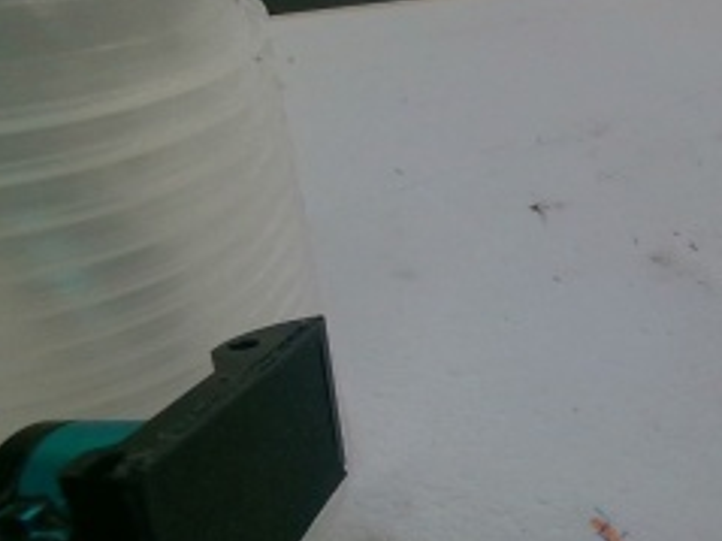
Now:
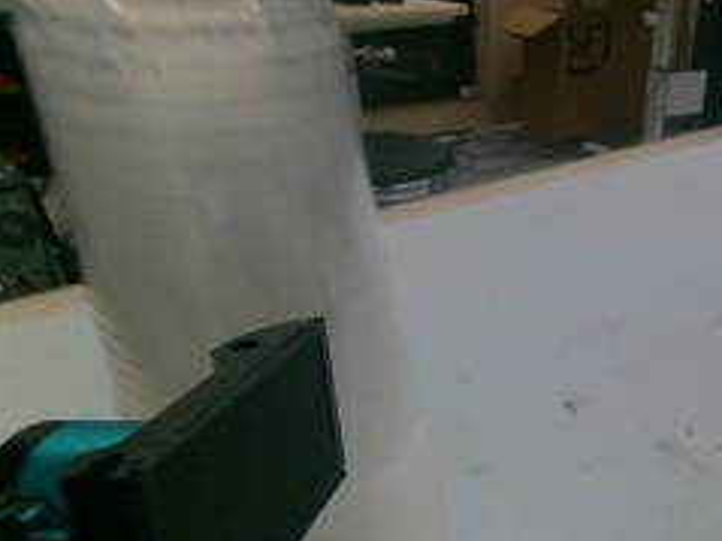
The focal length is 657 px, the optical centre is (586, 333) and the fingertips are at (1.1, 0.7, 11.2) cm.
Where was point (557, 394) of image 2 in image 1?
[522, 196]
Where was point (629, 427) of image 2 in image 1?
[616, 237]
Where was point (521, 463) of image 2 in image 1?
[469, 270]
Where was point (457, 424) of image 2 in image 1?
[387, 223]
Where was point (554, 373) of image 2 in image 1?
[518, 174]
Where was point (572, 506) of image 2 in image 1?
[536, 322]
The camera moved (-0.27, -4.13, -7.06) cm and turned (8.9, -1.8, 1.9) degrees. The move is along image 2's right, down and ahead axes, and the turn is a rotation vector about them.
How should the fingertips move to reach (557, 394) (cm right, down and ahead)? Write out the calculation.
Match in image 1: (522, 196)
Lens distortion: small
Without the rotation = (522, 196) rotated by (-8.9, 1.8, -1.9) degrees = (541, 302)
Shift in y = 302 - 394 = -92 px
Pixels from centre = 302 - 333 = -31 px
Depth = (focal length · move down - pixels from centre · move ahead) / shift = (657 · (-4.13) - (-31) · (-7.06)) / (-92) = (-2713.41 - 218.86) / (-92) = -2932.27 / (-92) = 31.9 cm
Right of the camera = (x - centre x) · depth / focal length = (557 - 586) · 31.9 / 657 = -1.4 cm
Down from the camera = (y - centre y) · depth / focal length = (394 - 333) · 31.9 / 657 = 3.0 cm
Offset = (right, down, depth) - fingertips = (-1.4, 3.0, 31.9) - (1.1, 0.7, 11.2) = (-2.5, 2.3, 20.7) cm
Between the fingers? no
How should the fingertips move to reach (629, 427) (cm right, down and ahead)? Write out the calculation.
Match in image 1: (616, 237)
Lens distortion: small
Without the rotation = (616, 237) rotated by (-8.9, 1.8, -1.9) degrees = (635, 338)
Shift in y = 338 - 427 = -89 px
Pixels from centre = 338 - 333 = 5 px
Depth = (focal length · move down - pixels from centre · move ahead) / shift = (657 · (-4.13) - 5 · (-7.06)) / (-89) = (-2713.41 - (-35.3)) / (-89) = -2678.11 / (-89) = 30.1 cm
Right of the camera = (x - centre x) · depth / focal length = (629 - 586) · 30.1 / 657 = 2.0 cm
Down from the camera = (y - centre y) · depth / focal length = (427 - 333) · 30.1 / 657 = 4.3 cm
Offset = (right, down, depth) - fingertips = (2.0, 4.3, 30.1) - (1.1, 0.7, 11.2) = (0.9, 3.6, 18.9) cm
Between the fingers? no
